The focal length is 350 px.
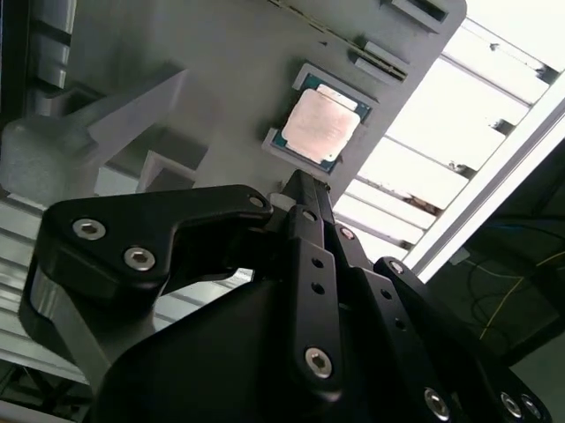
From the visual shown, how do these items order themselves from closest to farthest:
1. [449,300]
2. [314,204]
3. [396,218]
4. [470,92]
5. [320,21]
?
[314,204] → [320,21] → [470,92] → [396,218] → [449,300]

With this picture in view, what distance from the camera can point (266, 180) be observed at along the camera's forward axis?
0.898 feet

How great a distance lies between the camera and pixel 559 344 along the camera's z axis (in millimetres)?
1436

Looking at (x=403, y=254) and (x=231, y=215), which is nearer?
(x=231, y=215)

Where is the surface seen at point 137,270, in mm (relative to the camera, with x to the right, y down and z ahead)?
(-29, 12, 70)

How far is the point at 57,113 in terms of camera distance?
0.223 m

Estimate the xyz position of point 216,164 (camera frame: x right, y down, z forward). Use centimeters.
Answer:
(-5.0, -3.4, 26.9)

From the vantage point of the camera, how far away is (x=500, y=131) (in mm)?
252

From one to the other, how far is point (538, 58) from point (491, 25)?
0.134ft

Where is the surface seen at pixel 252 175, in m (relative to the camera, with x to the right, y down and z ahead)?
(-0.023, -0.026, 0.273)

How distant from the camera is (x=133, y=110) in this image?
174 mm

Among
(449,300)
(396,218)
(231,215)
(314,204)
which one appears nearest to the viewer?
(231,215)

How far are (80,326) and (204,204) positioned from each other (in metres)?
0.045

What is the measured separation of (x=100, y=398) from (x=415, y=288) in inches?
3.63

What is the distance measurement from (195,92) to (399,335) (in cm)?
21.4

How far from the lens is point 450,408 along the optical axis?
66mm

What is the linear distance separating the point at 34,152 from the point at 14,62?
161mm

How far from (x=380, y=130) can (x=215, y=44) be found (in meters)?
0.126

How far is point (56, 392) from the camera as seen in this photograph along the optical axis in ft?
5.798

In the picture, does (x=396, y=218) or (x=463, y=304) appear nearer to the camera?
(x=396, y=218)

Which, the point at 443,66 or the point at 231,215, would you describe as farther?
the point at 443,66

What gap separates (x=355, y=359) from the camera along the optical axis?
0.258 ft

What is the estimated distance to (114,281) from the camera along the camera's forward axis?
0.218 ft
